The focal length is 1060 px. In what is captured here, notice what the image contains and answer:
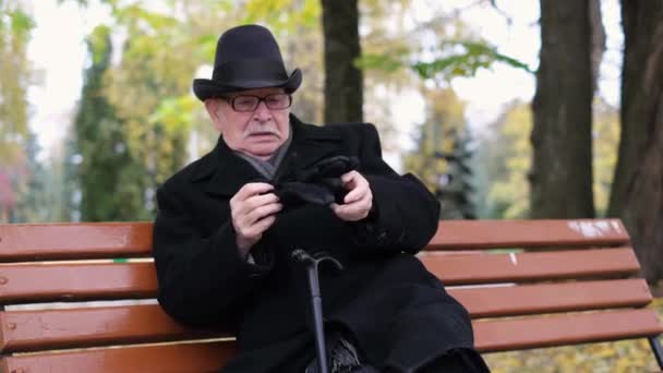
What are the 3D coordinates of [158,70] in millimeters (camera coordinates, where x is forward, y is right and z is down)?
(23297, -3797, -2552)

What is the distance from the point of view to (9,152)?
30156 millimetres

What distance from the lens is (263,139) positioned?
3.45 metres

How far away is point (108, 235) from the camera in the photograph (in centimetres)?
357

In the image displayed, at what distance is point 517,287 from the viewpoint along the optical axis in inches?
169

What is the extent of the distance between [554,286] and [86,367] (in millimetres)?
1993

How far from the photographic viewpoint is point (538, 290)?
14.2 ft

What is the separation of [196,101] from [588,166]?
1246cm

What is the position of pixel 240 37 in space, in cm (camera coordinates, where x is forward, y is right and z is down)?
(347, -30, -49)

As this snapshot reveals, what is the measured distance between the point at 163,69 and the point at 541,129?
15.3 meters

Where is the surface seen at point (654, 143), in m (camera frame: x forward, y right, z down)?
(7.46, 2.27, -0.30)

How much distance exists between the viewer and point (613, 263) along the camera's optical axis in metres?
4.59

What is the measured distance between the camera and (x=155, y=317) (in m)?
3.54

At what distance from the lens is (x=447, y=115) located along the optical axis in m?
25.8

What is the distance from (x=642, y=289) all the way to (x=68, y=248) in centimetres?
247

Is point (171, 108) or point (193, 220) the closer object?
point (193, 220)

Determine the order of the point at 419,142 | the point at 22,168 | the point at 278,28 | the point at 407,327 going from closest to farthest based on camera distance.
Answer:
the point at 407,327 < the point at 278,28 < the point at 419,142 < the point at 22,168

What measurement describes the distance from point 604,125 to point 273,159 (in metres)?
24.2

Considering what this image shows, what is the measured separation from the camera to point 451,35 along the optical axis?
49.1 feet

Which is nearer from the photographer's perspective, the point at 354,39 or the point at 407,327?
the point at 407,327

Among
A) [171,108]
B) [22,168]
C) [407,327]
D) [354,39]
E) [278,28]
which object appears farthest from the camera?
[22,168]

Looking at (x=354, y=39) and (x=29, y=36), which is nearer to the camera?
(x=354, y=39)

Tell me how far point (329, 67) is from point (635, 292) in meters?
4.30
